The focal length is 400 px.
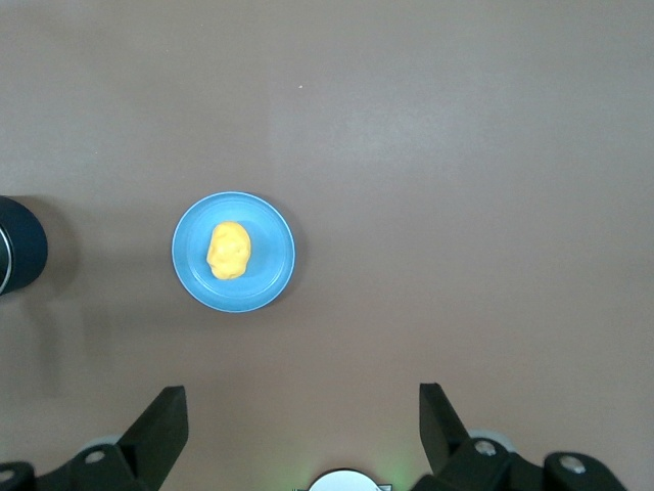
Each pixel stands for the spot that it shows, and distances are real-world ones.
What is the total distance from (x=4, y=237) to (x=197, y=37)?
40.7cm

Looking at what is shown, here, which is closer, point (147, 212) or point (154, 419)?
point (154, 419)

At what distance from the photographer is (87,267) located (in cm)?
66.9

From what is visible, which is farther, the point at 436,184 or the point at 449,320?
the point at 449,320

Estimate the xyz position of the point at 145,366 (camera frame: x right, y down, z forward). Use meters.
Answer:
(-0.329, 0.214, 0.703)

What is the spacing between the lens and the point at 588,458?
0.316ft

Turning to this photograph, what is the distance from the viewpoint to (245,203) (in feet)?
2.109

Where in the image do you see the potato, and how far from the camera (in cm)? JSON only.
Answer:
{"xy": [230, 251], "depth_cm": 60.1}

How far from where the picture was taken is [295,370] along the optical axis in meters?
0.707

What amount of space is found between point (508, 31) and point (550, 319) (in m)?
0.485

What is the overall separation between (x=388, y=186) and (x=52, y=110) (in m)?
0.551

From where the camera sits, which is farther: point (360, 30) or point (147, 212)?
point (147, 212)

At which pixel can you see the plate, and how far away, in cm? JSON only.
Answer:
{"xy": [195, 270], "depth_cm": 66.1}

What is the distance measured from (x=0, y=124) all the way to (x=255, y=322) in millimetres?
518

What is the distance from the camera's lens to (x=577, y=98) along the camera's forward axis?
62.8 centimetres

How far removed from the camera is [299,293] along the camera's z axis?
2.235 feet

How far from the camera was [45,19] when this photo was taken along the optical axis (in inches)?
23.59

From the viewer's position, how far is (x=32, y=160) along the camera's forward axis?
63.6 cm

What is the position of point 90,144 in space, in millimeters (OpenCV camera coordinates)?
(-386, -165, 633)
